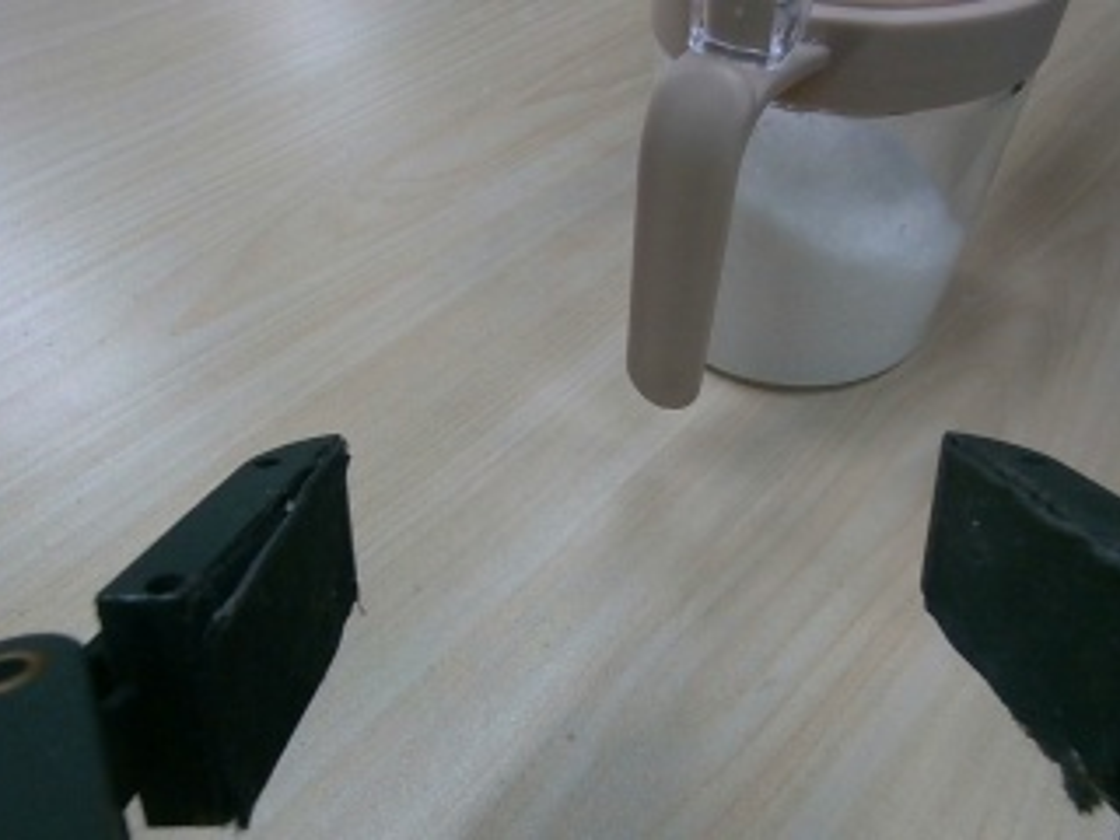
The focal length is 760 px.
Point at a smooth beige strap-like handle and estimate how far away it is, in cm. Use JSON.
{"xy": [712, 96], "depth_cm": 12.1}
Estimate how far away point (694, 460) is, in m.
0.183
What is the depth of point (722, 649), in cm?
15.1
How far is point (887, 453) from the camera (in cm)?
18.3
